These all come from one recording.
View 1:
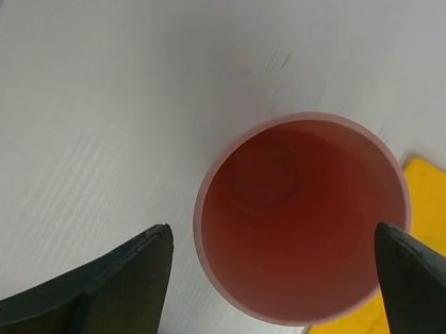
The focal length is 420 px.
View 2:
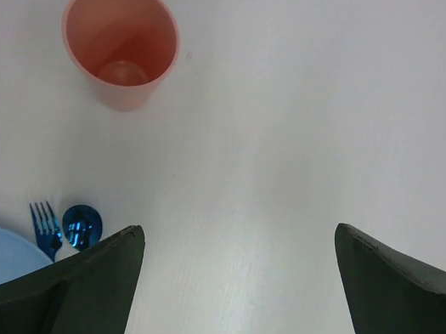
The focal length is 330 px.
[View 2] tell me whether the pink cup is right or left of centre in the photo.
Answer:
left
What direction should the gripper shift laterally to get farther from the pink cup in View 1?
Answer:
left
